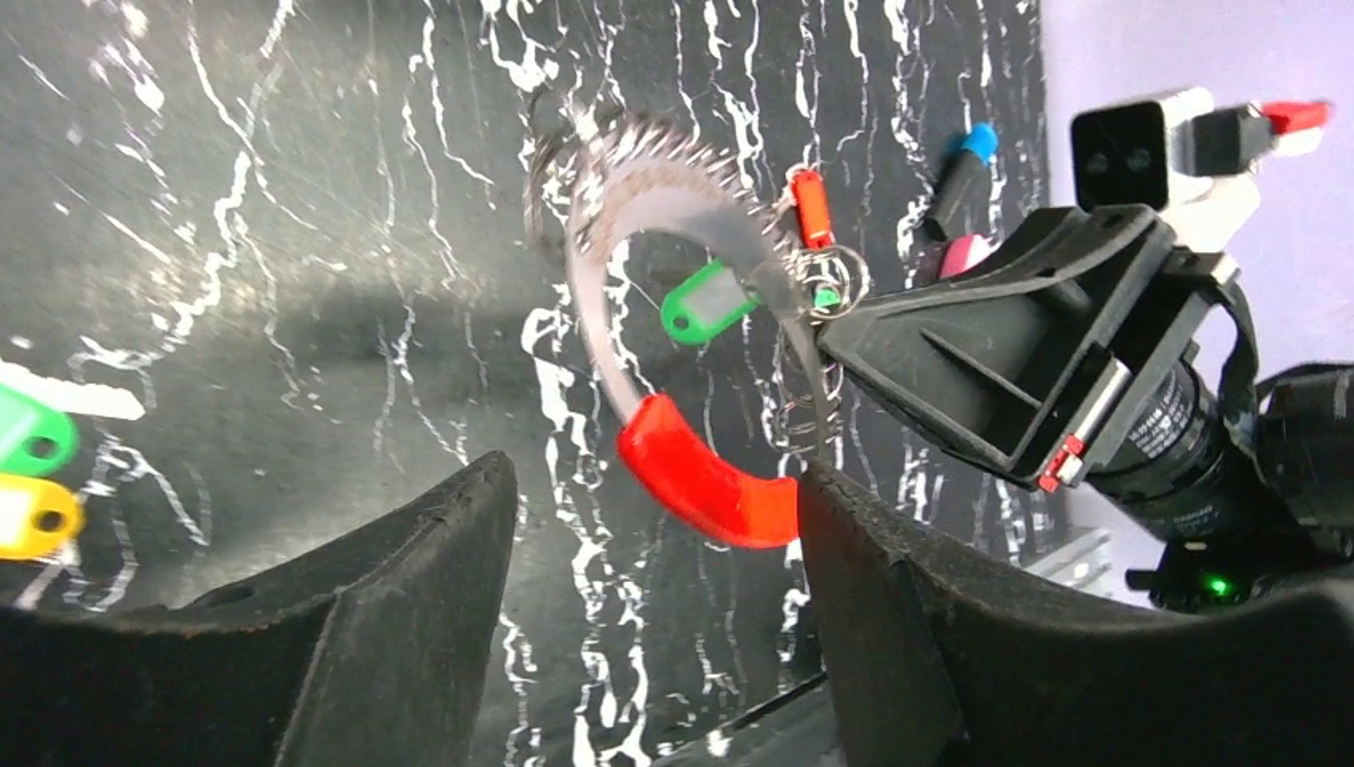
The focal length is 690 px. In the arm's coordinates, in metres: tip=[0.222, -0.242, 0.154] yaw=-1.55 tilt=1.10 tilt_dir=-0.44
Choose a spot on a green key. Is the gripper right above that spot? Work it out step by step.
Green key: pixel (40, 438)
Spot straight below the gripper: (409, 452)
Gap right in the image ≈ -0.103 m
Gap up in the image ≈ 0.006 m
Image right, in the arm's axes = (cos(yaw), sin(yaw)) = (cos(-1.55), sin(-1.55)) = (0.021, -1.000)
Image up, in the arm's axes = (-sin(yaw), cos(yaw)) = (1.000, 0.021)
Move = gap right * image right + gap up * image up = -0.103 * (0.021, -1.000) + 0.006 * (1.000, 0.021) = (0.004, 0.103) m
Target = tip + move = (0.222, -0.242) + (0.004, 0.103) = (0.226, -0.139) m
Length of the move = sqrt(0.004^2 + 0.103^2) = 0.103 m
Lined up (within 0.02 m)? 0.103 >= 0.02, so no
